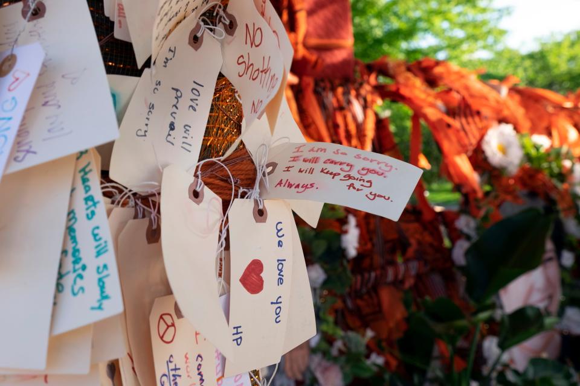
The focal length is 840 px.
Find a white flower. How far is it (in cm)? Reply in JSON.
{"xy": [502, 148], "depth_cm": 107.7}
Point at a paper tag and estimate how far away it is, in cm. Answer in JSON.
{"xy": [197, 266], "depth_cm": 44.8}
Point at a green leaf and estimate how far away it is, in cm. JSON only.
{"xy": [506, 253], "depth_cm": 102.8}
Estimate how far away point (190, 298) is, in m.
0.437
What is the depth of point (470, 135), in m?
0.985
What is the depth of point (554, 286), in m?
1.218
